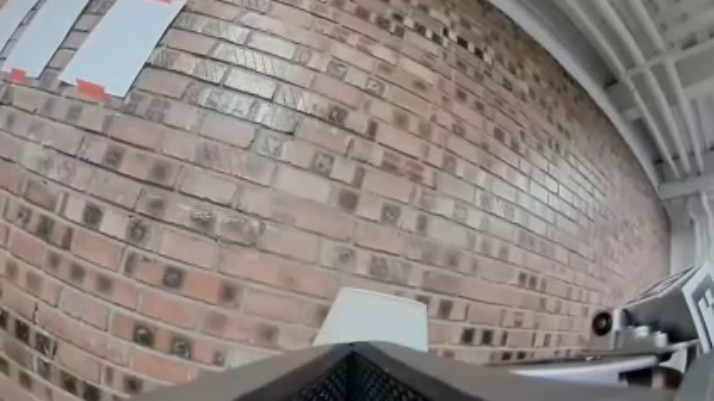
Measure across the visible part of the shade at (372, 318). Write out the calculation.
Real span ≈ 14.9 cm
Endpoints: (326, 316), (426, 321)
Span in the image = sqrt((426 - 326)^2 + (321 - 316)^2) = 100 px
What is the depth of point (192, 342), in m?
0.41
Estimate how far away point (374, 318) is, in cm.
33.6
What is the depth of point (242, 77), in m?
0.49
